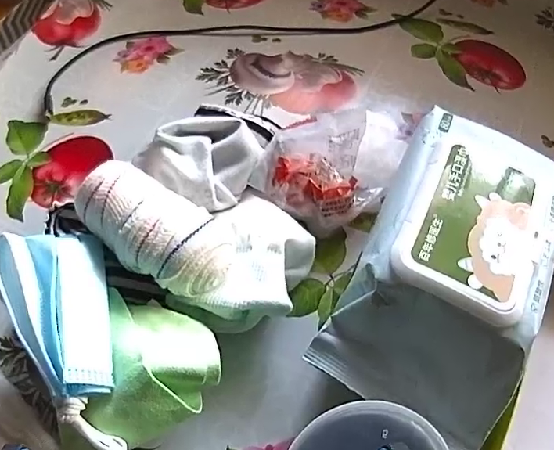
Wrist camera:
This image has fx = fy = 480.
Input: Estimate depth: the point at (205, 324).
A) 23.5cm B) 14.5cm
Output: A)
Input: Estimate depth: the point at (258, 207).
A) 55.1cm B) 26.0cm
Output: B)
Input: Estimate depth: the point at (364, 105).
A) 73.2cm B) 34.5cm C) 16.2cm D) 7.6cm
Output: B)
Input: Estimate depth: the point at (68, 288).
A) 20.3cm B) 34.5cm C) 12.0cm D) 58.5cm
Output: A)
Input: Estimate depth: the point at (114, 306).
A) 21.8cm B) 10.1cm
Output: A)
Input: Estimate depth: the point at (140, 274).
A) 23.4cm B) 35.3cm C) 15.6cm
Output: A)
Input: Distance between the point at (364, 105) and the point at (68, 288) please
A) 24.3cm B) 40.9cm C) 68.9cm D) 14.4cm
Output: A)
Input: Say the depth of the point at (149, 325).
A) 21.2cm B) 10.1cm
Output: A)
